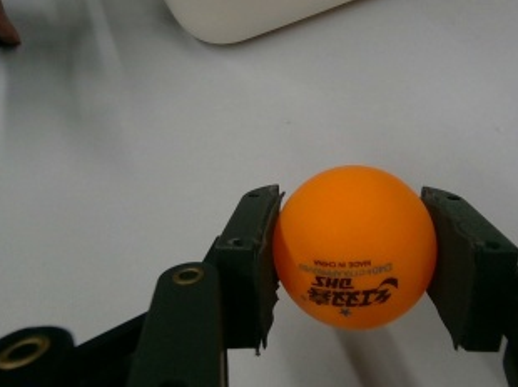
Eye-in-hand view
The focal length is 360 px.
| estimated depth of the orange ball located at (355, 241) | 6.2 cm |
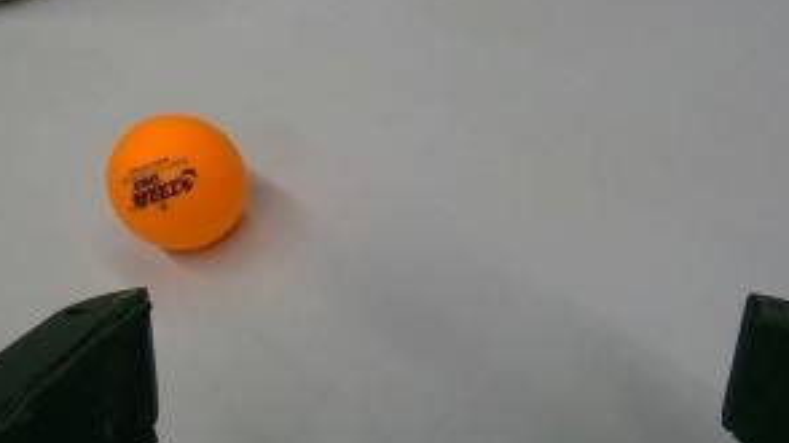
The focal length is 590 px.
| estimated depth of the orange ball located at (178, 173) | 15.7 cm |
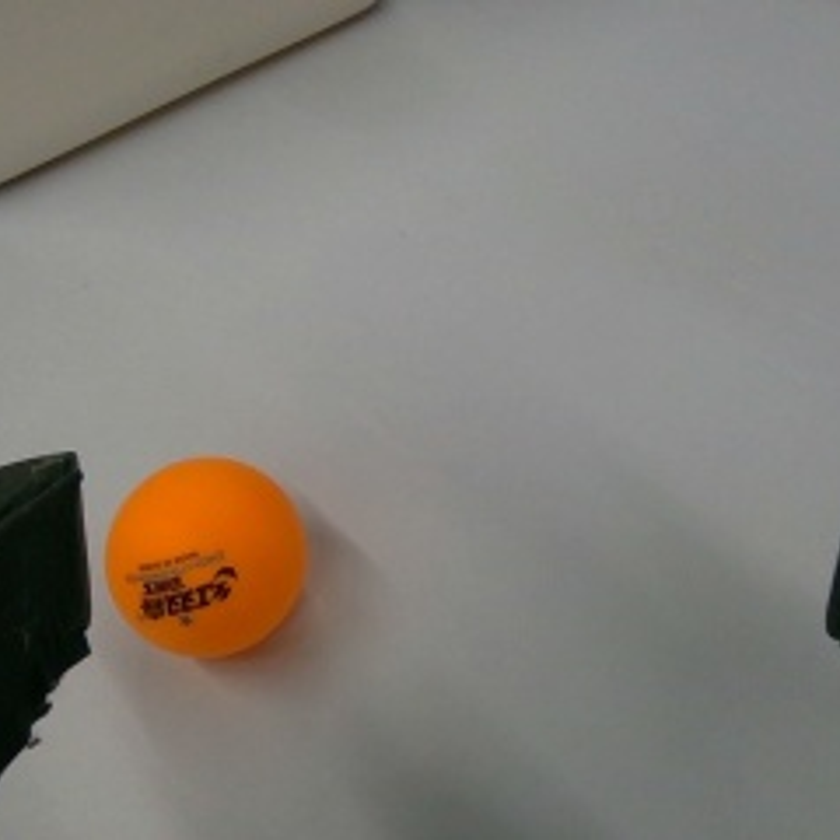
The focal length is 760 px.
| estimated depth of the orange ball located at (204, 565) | 13.7 cm |
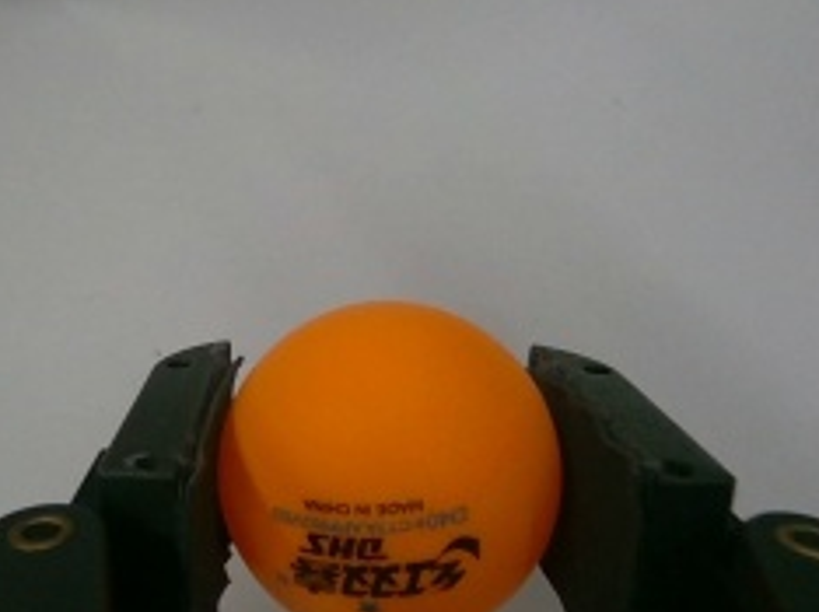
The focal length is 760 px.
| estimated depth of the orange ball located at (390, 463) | 6.2 cm |
